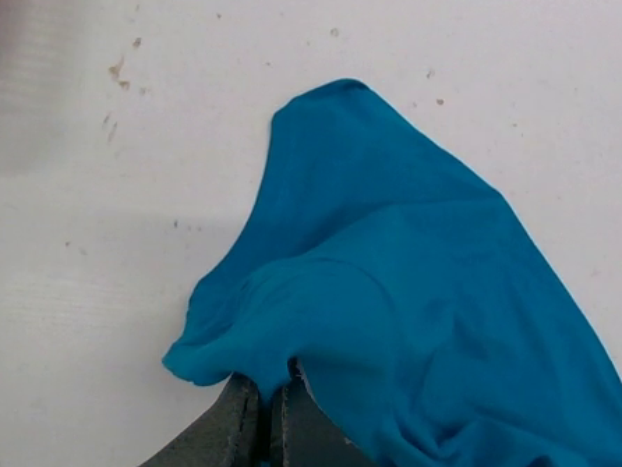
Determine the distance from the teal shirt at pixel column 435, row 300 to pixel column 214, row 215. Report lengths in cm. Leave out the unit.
17.6
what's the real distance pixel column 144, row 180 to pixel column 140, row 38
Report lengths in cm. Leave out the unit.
11.9
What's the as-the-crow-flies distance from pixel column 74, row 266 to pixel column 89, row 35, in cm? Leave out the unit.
18.5
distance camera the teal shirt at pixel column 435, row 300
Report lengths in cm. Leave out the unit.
39.0
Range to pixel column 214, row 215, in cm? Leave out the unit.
41.5
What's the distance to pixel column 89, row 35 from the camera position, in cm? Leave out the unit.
43.3
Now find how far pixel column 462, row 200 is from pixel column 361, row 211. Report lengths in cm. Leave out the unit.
8.4
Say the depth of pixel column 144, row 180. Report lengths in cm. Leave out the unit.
41.1
